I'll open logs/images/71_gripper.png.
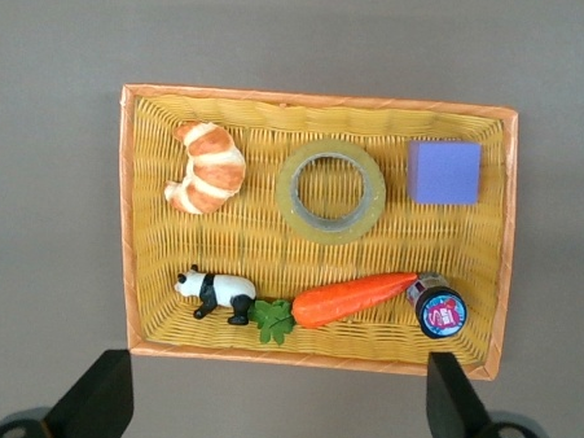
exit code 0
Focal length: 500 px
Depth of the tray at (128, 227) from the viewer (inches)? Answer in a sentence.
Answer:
The photo places the tray at (128, 227) at a depth of 20.6 in.
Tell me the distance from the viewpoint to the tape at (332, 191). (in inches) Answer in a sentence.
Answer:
The z-distance from the camera to the tape at (332, 191) is 22.2 in.
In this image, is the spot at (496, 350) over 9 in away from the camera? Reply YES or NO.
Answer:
YES.
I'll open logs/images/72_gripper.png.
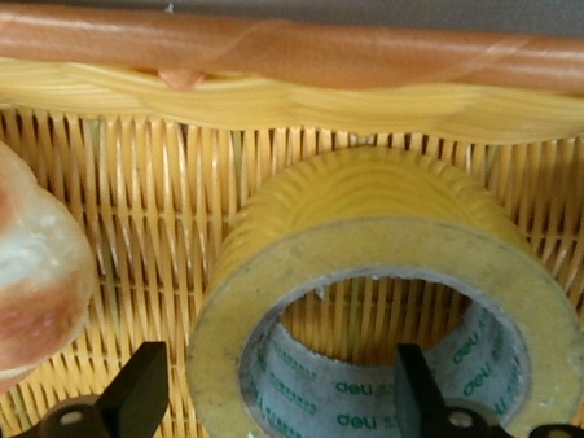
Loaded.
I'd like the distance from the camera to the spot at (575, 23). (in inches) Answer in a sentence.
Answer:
Seen from the camera, the spot at (575, 23) lies at a depth of 5.8 in.
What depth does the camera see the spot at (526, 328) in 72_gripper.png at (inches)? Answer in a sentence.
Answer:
Along the camera's viewing axis, the spot at (526, 328) in 72_gripper.png is 5.2 in out.
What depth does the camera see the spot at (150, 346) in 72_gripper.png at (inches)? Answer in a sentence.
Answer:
Relative to the camera, the spot at (150, 346) in 72_gripper.png sits at a depth of 6.0 in.
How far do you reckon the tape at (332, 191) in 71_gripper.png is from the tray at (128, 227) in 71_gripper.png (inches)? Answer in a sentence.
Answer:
From the tape at (332, 191) in 71_gripper.png to the tray at (128, 227) in 71_gripper.png it is 8.7 in.
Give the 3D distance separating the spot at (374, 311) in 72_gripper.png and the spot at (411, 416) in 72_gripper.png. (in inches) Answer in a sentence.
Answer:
Going straight from the spot at (374, 311) in 72_gripper.png to the spot at (411, 416) in 72_gripper.png covers 2.6 in.
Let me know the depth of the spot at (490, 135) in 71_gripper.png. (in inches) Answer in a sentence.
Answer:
The camera sees the spot at (490, 135) in 71_gripper.png at a depth of 19.7 in.
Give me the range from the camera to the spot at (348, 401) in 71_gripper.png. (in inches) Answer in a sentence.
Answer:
The camera depth at the spot at (348, 401) in 71_gripper.png is 24.1 in.
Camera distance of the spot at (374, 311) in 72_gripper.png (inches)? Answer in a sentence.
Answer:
Measured from the camera, the spot at (374, 311) in 72_gripper.png is 7.7 in away.
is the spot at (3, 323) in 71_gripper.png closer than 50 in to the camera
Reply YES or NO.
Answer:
YES.
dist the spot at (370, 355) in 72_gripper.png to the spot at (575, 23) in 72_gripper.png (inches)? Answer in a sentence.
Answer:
The segment joining the spot at (370, 355) in 72_gripper.png and the spot at (575, 23) in 72_gripper.png has a length of 5.5 in.
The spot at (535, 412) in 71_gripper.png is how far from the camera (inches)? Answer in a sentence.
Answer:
The range from the camera to the spot at (535, 412) in 71_gripper.png is 23.7 in.
